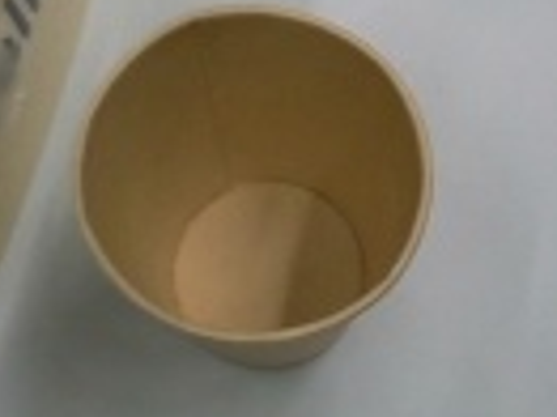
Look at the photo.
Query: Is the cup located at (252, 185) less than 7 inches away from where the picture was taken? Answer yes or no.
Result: No
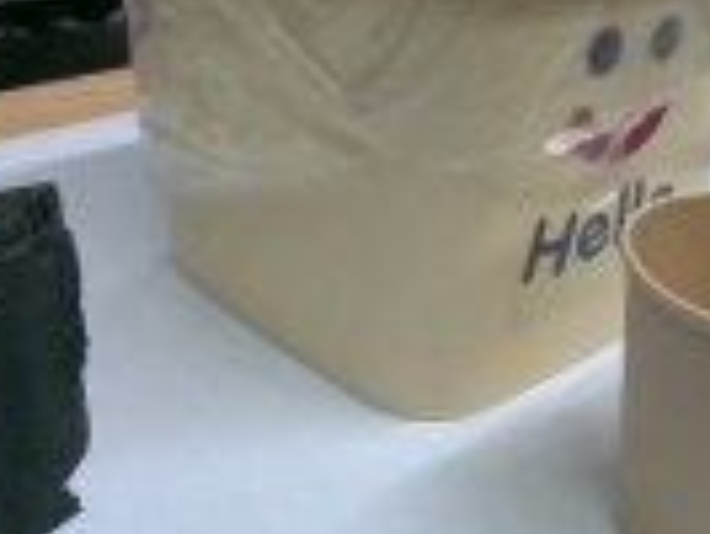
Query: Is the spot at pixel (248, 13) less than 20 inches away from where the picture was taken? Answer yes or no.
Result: Yes
